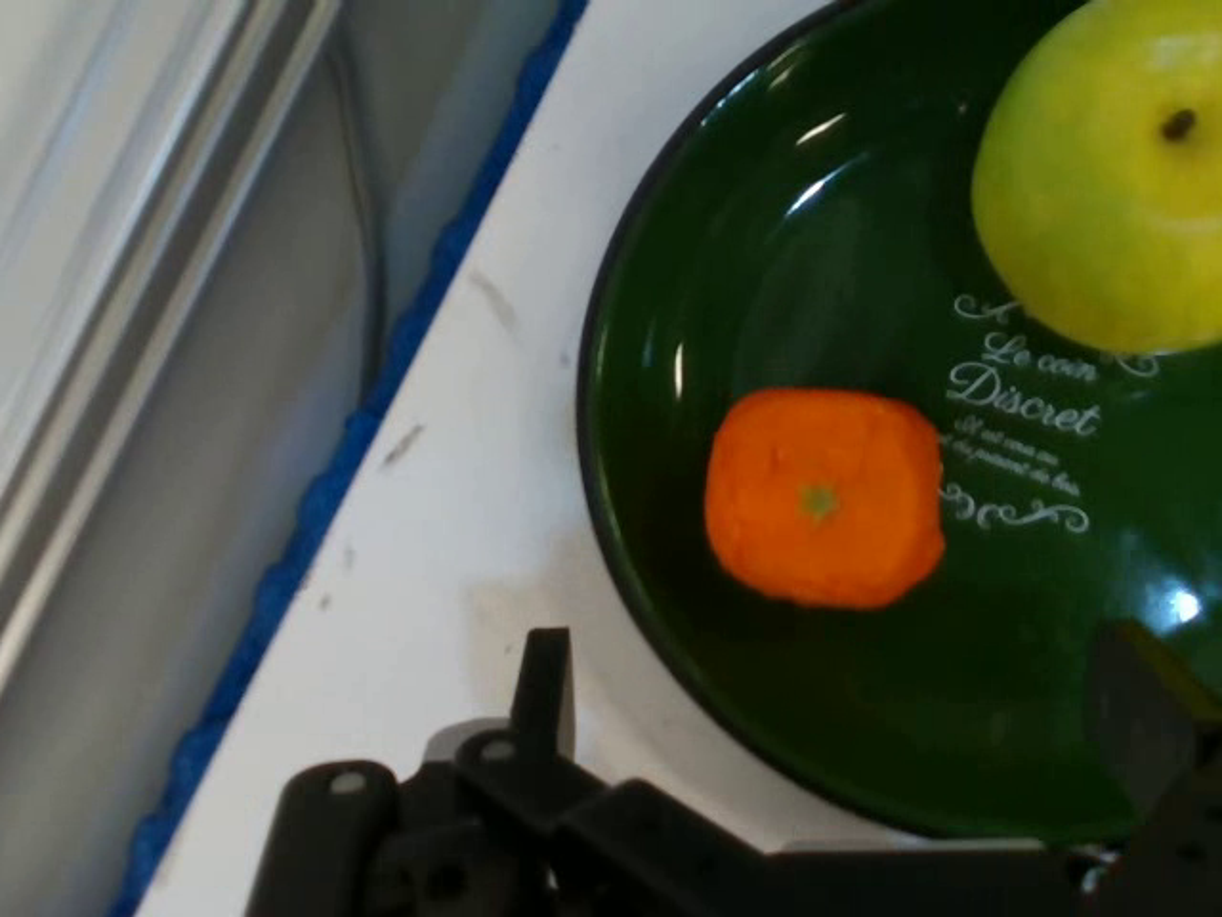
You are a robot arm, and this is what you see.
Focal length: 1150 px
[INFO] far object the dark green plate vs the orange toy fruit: dark green plate
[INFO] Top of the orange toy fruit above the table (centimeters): 5.1
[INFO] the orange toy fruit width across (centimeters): 5.7
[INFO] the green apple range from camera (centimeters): 25.0
